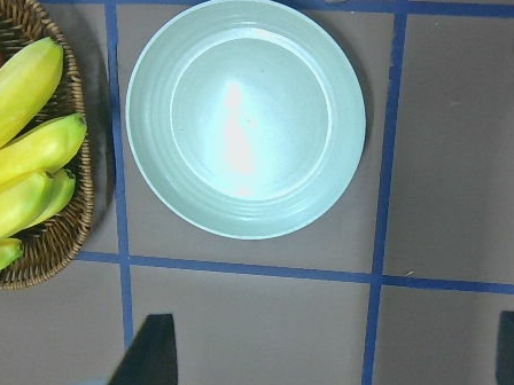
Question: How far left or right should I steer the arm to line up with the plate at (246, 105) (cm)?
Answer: 6.1 to the left

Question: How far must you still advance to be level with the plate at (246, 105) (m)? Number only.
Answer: 0.304

